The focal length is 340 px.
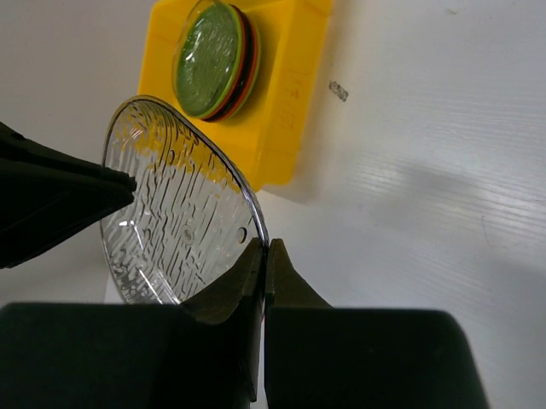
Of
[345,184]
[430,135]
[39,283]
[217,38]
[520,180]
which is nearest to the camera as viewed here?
[520,180]

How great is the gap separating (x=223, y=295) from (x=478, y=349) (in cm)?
23.0

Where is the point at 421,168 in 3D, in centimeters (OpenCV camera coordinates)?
(11.5, -2.8, 27.3)

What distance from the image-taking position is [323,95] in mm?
355

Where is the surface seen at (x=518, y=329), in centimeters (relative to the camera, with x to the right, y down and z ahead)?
(15.7, 8.4, 21.8)

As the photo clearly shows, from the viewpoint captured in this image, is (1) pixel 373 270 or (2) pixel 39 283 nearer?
(1) pixel 373 270

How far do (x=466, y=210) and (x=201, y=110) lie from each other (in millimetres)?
333

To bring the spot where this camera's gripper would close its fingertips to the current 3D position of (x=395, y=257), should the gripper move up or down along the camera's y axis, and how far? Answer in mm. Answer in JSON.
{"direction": "down", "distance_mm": 28}

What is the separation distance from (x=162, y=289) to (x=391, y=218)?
0.631 ft

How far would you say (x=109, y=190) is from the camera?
0.21m

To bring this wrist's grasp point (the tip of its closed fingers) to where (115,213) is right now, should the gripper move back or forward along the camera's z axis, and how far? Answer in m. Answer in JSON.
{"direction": "forward", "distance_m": 0.079}

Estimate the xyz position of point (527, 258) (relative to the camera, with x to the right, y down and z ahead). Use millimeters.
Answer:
(162, 37, 217)

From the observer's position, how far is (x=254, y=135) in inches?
17.05

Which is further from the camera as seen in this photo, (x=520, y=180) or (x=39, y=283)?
(x=39, y=283)

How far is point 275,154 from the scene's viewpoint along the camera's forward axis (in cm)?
34.7

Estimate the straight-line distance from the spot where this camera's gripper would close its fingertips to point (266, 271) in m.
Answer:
0.05

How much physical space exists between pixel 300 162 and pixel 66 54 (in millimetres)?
546

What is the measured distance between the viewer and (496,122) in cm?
23.6

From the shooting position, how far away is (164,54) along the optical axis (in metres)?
0.58

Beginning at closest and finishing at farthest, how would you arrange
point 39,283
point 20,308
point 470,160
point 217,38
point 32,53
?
1. point 20,308
2. point 470,160
3. point 217,38
4. point 32,53
5. point 39,283

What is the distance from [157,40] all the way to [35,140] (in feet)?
1.00

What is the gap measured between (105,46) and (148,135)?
60.1cm

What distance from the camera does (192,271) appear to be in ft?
0.62

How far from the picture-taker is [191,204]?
7.28 inches

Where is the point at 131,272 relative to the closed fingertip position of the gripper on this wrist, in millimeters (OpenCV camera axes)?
(-92, 27, 70)

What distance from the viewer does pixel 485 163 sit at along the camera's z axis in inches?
9.41
